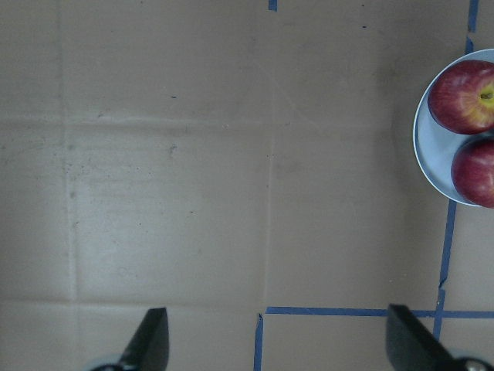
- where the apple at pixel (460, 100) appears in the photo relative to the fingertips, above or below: Above.
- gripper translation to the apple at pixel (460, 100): Right by 19.9cm; up by 12.3cm; forward by 21.4cm.
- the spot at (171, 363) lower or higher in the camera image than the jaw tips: Lower.
